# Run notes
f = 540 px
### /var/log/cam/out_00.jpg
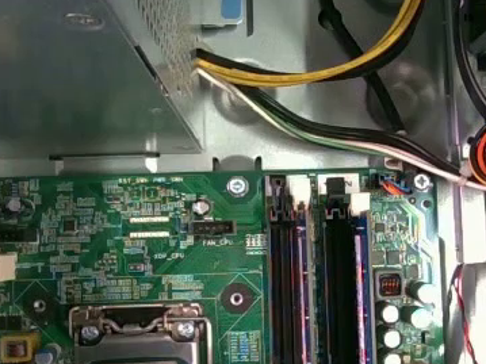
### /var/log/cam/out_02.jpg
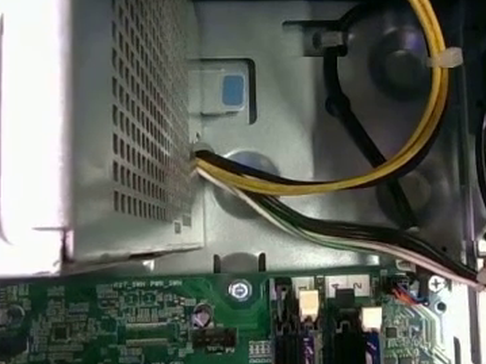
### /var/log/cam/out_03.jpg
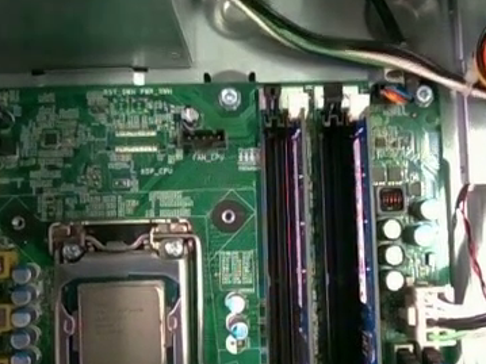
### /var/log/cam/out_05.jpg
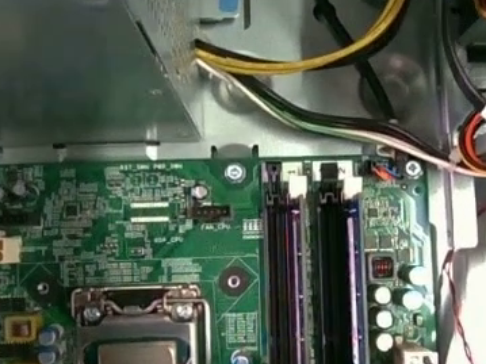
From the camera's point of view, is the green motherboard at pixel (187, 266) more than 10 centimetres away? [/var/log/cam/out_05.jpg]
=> Yep
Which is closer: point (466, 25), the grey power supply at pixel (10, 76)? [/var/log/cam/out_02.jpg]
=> The grey power supply at pixel (10, 76)
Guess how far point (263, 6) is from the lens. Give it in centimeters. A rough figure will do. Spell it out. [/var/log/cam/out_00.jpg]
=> Twenty-three centimetres
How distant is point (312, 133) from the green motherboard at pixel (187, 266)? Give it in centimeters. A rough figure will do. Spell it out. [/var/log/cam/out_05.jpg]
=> Seven centimetres
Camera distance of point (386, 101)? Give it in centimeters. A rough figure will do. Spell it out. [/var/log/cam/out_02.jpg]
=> Twenty-one centimetres
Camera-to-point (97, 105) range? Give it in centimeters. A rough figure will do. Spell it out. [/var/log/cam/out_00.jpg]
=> Fourteen centimetres
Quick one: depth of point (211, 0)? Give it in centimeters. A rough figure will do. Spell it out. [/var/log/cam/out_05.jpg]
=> Twenty-four centimetres
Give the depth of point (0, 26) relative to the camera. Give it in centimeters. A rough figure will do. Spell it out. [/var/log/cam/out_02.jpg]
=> Six centimetres
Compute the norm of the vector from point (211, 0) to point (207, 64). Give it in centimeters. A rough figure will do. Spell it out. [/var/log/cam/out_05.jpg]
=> Four centimetres
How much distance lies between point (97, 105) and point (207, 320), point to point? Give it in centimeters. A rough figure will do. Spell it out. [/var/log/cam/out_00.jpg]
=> Ten centimetres
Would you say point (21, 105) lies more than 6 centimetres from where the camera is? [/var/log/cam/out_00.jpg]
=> Yep
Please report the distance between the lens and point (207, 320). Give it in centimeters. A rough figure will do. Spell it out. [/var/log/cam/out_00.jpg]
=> Twenty centimetres
